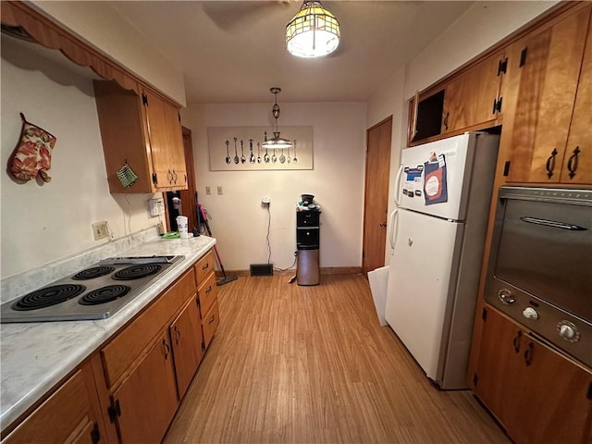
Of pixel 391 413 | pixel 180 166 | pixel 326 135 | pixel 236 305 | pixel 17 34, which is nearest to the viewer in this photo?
pixel 17 34

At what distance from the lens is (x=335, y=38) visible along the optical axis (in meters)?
1.32

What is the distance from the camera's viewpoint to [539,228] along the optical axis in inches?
43.5

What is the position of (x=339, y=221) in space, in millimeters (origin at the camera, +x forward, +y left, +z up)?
(3564, -648, 7)

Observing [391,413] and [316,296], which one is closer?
[391,413]

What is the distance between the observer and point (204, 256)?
195 centimetres

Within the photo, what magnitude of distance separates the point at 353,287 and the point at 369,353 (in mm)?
1291

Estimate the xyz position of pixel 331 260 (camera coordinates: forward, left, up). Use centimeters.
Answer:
(368, -54, -58)

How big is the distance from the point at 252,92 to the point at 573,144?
2.73 metres

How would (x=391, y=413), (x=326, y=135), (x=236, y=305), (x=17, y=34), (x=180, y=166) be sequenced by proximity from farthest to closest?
(x=326, y=135)
(x=236, y=305)
(x=180, y=166)
(x=391, y=413)
(x=17, y=34)

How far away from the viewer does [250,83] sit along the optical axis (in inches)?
101

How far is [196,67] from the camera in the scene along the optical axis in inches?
84.5

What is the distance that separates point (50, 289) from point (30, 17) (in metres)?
1.18

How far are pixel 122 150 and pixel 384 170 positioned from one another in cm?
253

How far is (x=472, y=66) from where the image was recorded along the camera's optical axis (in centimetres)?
154

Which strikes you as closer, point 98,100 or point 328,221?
point 98,100

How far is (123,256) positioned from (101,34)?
1.31 m

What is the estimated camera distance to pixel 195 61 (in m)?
2.04

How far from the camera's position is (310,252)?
324cm

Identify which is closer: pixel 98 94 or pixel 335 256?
pixel 98 94

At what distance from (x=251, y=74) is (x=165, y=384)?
253cm

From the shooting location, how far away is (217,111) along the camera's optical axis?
3.28 m

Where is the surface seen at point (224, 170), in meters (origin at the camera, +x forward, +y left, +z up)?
(3.39, 1.01, 0.72)
